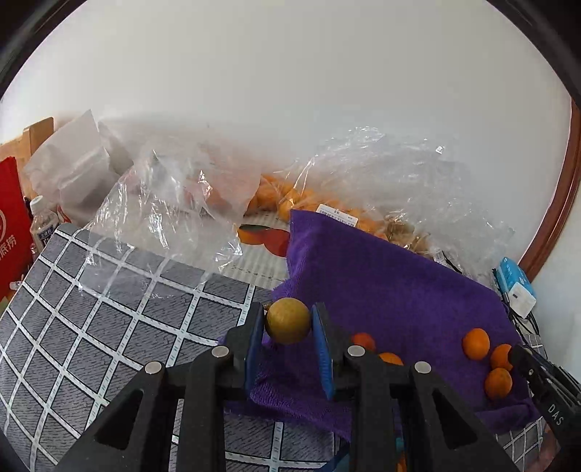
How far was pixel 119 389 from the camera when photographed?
98 mm

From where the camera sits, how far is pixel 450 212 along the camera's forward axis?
30.1 centimetres

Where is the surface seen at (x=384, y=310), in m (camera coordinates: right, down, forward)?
(0.103, 0.063, 0.213)

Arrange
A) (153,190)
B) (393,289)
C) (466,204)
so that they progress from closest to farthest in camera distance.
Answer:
(153,190) → (393,289) → (466,204)

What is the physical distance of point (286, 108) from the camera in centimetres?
31.0

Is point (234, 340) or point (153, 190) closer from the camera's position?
point (234, 340)

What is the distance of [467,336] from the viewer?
0.601 ft

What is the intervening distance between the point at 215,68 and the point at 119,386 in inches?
17.63

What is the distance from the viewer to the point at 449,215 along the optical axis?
0.989 feet

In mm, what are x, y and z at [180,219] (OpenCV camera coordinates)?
(-110, -32, 209)

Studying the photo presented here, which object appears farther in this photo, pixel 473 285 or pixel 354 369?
pixel 473 285

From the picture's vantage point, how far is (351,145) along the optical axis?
285 millimetres

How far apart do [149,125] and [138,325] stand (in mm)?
408

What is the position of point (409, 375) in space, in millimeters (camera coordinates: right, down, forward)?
(44, 45, 62)

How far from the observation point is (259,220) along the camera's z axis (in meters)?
0.304

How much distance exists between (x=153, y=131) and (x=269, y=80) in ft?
0.834

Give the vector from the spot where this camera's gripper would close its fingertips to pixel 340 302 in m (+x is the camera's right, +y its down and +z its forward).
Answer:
(0.052, 0.015, 0.077)

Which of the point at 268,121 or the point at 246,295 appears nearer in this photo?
the point at 246,295

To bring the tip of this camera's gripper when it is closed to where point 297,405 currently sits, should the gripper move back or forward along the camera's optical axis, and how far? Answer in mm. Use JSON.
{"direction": "back", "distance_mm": 31}

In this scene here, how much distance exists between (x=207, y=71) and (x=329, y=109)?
0.229 metres

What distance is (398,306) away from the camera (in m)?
0.221

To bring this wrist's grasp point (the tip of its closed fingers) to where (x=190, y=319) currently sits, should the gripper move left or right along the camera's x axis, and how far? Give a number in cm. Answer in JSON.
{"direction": "left", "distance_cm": 7.7}

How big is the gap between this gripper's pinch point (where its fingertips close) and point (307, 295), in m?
0.049

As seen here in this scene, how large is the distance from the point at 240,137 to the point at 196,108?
10.7 centimetres

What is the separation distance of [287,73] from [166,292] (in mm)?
354

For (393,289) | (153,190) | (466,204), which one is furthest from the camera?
(466,204)

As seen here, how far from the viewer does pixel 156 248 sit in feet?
0.627
